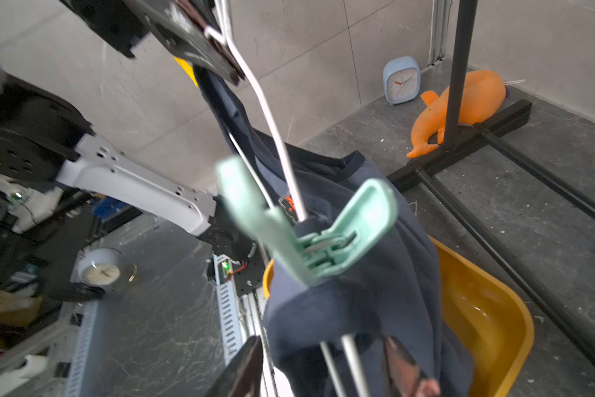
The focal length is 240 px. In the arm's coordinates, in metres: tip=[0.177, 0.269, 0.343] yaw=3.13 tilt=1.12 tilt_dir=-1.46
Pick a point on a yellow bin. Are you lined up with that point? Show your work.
Yellow bin: at (486, 313)
Going straight down, the gripper lands at: (384, 387)
Gap right in the image ≈ 0.161 m
Gap up in the image ≈ 0.082 m
Image right, in the arm's axes = (cos(yaw), sin(yaw)) = (cos(3.13), sin(3.13)) = (-1.000, 0.012)
Image up, in the arm's axes = (-sin(yaw), cos(yaw)) = (-0.012, -1.000)
Move = gap right × image right + gap up × image up = 0.161 × (-1.000, 0.012) + 0.082 × (-0.012, -1.000) = (-0.162, -0.080) m
Target = tip + move = (0.177, 0.269) + (-0.162, -0.080) = (0.015, 0.189) m
Distance to move = √((-0.162)² + (-0.080)²) = 0.181 m
Lined up (within 0.02 m)? 0.181 ≥ 0.02, so no
